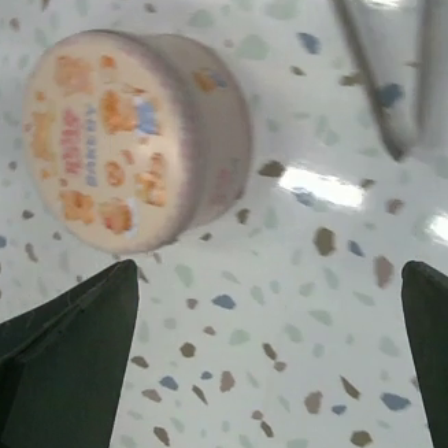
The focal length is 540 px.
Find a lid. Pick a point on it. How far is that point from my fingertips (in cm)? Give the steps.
Where the fingertips would meet: pixel (268, 274), depth ≈ 14.9 cm
Lid: pixel (113, 145), depth ≈ 31.0 cm
Forward = object depth - fingertip depth = 31.0 - 14.9 = 16.1 cm
Right of the fingertips ≈ -9.1 cm
Down from the fingertips ≈ -5.5 cm
Straight-line distance = √(forward² + right² + down²) = √(16.1² + (-9.1)² + (-5.5)²) = 19.3 cm
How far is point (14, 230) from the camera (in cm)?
49.0
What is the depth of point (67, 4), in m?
0.393
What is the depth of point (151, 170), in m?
0.302
